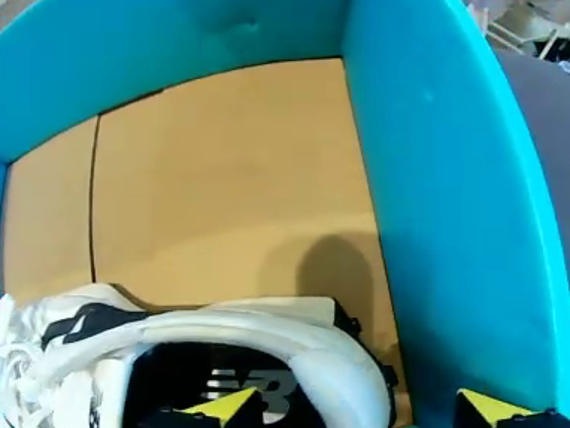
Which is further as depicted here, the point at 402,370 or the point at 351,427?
the point at 402,370

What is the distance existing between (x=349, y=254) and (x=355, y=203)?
3.4 centimetres

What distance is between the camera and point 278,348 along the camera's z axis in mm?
93

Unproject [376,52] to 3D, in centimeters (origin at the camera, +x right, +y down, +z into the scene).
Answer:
(4.4, -9.2, 15.4)

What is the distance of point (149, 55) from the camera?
197 millimetres

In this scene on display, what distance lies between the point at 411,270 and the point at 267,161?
0.118 m

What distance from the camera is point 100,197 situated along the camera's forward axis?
21.7 cm

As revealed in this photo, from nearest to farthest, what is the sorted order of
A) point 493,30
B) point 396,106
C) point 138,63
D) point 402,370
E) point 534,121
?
point 396,106, point 402,370, point 138,63, point 534,121, point 493,30

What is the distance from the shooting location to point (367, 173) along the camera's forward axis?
20.3 centimetres

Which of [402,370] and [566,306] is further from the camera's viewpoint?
[402,370]

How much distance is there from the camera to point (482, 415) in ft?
0.193

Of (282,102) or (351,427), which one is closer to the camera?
(351,427)

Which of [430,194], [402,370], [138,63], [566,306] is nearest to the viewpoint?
[566,306]

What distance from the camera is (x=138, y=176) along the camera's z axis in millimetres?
218

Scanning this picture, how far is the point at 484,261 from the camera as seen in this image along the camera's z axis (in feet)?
0.273

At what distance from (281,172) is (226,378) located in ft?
0.431

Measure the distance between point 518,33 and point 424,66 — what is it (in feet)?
6.360

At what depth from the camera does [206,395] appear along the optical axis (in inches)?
5.46

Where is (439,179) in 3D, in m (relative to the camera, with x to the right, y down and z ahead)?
(0.057, -0.015, 0.109)

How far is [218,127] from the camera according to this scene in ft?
0.730

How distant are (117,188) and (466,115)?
22.8 cm

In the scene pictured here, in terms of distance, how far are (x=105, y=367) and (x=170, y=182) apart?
14.6 centimetres

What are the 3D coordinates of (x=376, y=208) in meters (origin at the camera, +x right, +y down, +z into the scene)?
(0.058, -0.005, 0.195)
